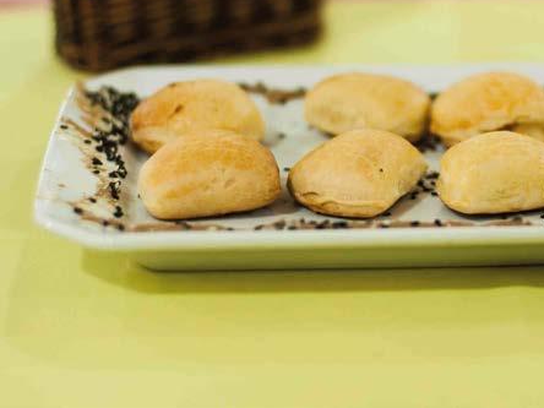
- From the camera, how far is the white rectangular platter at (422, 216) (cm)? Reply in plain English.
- The z-distance from the camera to the white rectangular platter at (422, 216) is 75.8 cm.
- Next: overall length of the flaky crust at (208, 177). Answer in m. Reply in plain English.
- The overall length of the flaky crust at (208, 177) works out to 0.062 m.
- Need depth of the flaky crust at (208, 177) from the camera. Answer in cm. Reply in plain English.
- The camera is separated from the flaky crust at (208, 177) by 73.9 cm.
